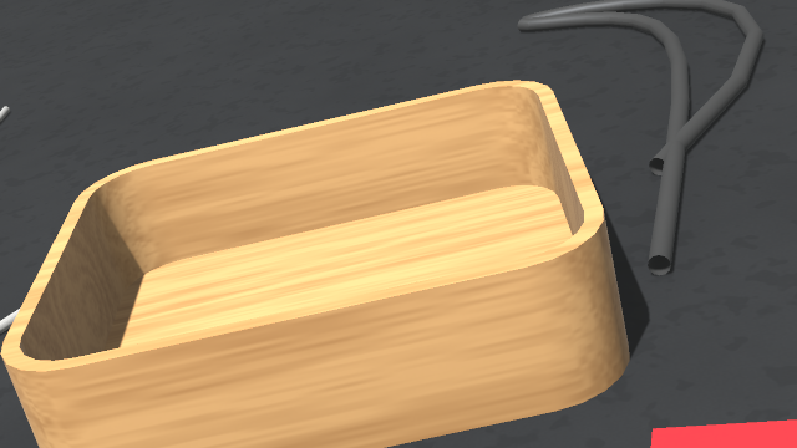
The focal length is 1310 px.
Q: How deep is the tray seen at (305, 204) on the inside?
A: roughly 0.032m
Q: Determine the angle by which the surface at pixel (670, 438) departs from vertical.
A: roughly 90°
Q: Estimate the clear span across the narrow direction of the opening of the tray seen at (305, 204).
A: roughly 0.114m
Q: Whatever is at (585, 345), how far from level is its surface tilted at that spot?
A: roughly 90°
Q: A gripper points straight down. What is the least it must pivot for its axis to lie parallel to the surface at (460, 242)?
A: roughly 90°
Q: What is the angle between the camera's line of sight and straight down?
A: roughly 66°
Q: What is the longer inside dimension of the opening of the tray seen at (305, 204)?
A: roughly 0.131m
